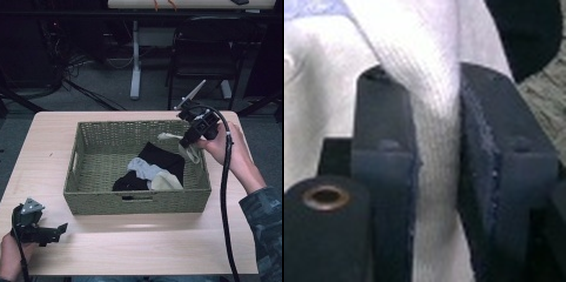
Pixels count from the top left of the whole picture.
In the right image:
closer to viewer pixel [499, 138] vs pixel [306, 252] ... Pixel [306, 252]
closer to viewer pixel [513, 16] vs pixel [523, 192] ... Pixel [523, 192]
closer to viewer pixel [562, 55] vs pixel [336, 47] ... Pixel [336, 47]
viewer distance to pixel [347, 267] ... 61 millimeters
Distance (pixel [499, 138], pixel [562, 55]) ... 228 millimeters
